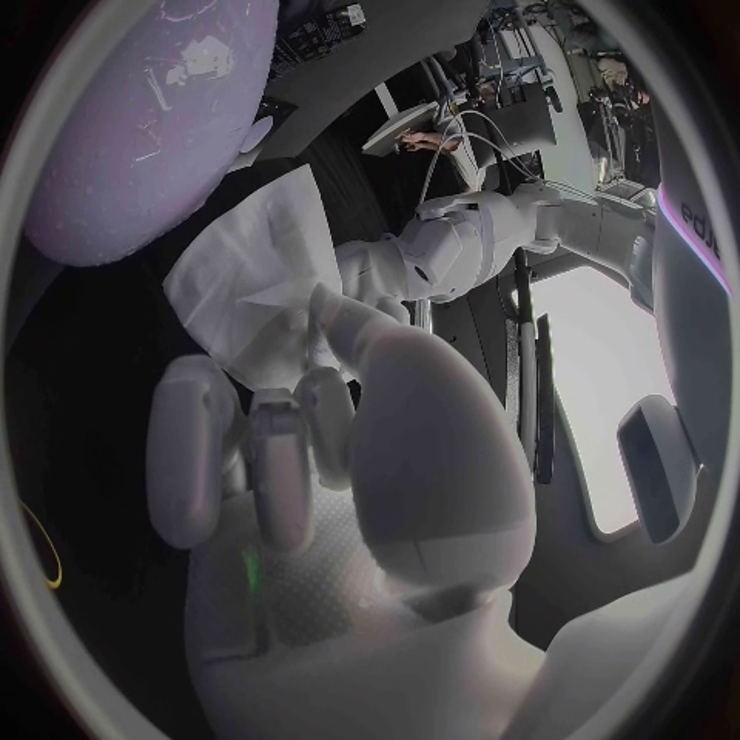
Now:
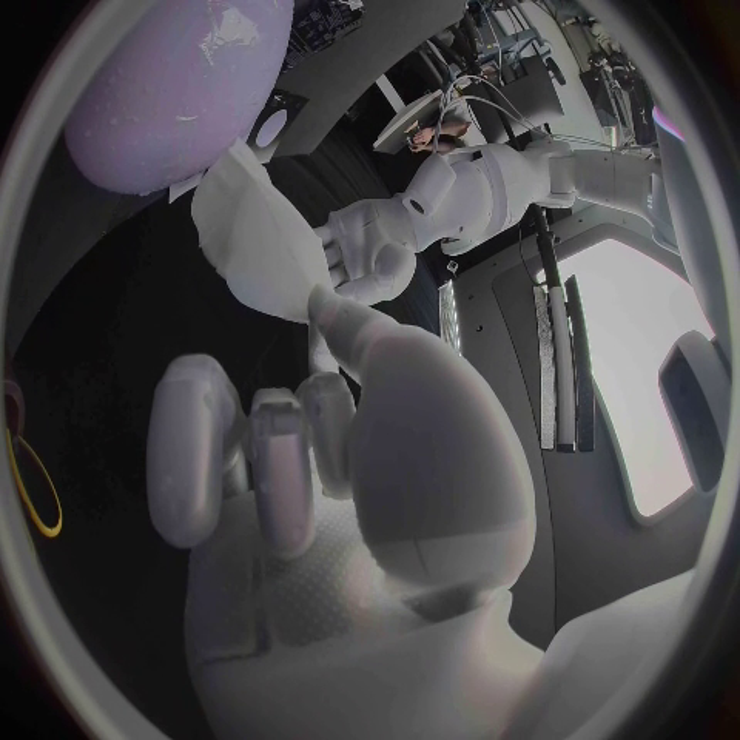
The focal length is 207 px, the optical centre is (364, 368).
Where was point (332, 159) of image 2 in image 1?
[319, 156]
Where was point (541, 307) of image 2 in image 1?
[512, 339]
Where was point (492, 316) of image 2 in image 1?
[466, 328]
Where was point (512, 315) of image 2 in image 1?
[486, 329]
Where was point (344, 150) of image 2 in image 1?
[333, 147]
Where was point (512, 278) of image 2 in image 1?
[488, 292]
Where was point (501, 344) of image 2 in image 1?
[473, 357]
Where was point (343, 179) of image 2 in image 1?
[328, 178]
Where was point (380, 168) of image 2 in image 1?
[367, 169]
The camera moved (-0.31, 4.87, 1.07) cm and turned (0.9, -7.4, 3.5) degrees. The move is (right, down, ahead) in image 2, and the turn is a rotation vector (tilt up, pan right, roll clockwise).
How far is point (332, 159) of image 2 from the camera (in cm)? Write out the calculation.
In image 1: (319, 156)
Lens distortion: too large to triangulate
Depth by eye ≈ 129.8 cm
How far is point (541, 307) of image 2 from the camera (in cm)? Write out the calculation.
In image 1: (512, 339)
Lens distortion: too large to triangulate
Depth by eye ≈ 43.4 cm
